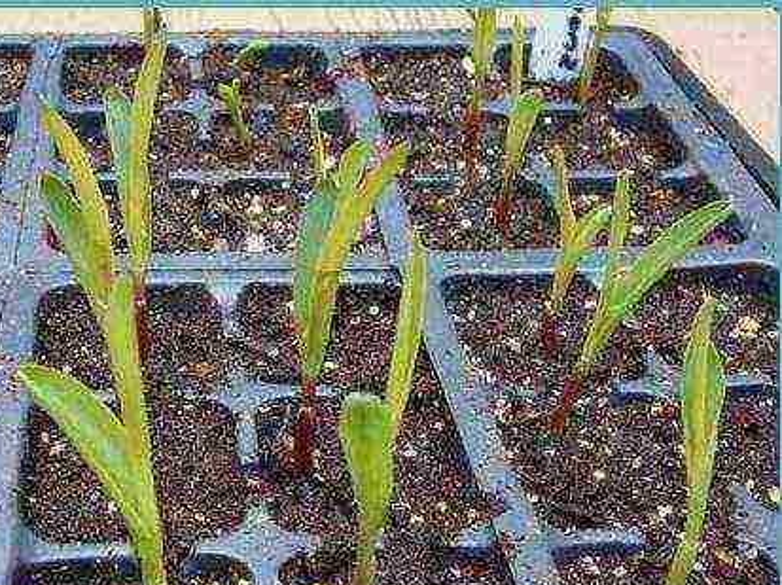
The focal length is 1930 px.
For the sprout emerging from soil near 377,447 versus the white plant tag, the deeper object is the white plant tag.
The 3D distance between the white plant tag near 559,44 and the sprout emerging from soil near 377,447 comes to twenty-four centimetres.
